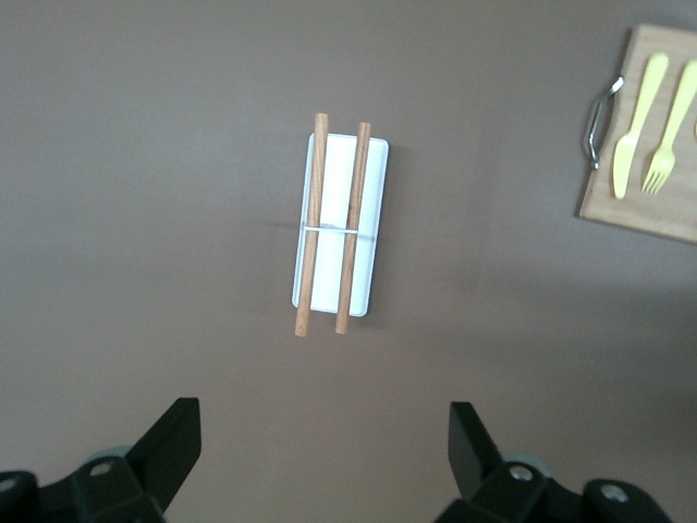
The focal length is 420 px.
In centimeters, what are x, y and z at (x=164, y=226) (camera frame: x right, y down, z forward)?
(-26.7, -5.7, 60.1)

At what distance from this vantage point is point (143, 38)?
0.57m

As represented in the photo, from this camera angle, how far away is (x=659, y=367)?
56.7 cm

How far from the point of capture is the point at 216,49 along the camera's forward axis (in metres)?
0.57

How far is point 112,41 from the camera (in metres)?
0.58

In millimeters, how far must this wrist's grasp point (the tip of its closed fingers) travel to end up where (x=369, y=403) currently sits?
466

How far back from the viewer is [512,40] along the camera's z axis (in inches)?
21.03

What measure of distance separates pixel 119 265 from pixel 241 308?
7.56 inches

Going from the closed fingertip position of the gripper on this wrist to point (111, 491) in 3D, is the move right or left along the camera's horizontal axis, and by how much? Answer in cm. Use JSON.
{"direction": "left", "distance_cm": 4.7}

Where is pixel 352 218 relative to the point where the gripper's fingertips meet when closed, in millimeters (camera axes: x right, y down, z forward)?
(11, -116, 309)

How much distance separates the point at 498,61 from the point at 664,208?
28.2 centimetres

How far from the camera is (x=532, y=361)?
0.58m

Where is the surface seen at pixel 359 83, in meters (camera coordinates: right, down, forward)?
(0.011, -0.242, 0.556)

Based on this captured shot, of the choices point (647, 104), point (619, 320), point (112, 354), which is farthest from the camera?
point (112, 354)

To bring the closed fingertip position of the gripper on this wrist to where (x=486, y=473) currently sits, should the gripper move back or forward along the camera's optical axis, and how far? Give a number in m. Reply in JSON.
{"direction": "back", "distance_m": 0.051}

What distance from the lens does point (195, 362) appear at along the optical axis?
0.62 m

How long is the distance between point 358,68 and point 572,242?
0.36 metres

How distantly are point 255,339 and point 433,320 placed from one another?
0.26 metres

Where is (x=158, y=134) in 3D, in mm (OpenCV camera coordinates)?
(-270, -184, 586)

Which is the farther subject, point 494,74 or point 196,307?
point 196,307

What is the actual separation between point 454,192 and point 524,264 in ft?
0.44

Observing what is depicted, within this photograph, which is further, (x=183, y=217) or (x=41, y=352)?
(x=41, y=352)

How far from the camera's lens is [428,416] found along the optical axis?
1.978ft

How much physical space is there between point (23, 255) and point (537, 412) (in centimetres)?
78.3

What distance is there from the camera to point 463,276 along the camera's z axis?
1.888ft

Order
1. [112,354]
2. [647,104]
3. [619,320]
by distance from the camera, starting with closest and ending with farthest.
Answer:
[647,104] < [619,320] < [112,354]

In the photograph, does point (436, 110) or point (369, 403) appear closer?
point (436, 110)
